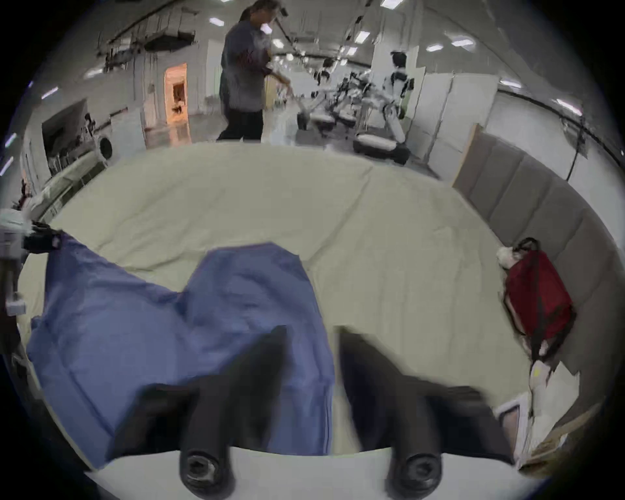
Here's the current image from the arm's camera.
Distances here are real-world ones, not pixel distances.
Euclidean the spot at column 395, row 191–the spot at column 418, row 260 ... 30.2 cm.
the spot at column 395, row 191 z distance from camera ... 53.3 cm.
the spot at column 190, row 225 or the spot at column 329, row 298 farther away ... The spot at column 190, row 225.
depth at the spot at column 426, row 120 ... 230.9 cm.
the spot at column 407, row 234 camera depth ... 37.5 cm.
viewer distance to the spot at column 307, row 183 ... 47.7 cm.
